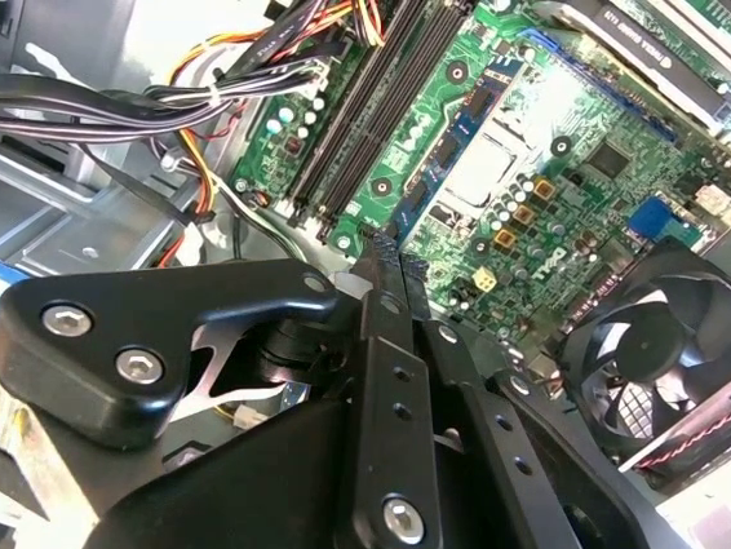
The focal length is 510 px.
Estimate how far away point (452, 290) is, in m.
0.341
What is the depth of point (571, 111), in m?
0.281
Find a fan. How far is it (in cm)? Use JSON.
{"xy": [660, 348], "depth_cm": 24.0}
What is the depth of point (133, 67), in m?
0.290
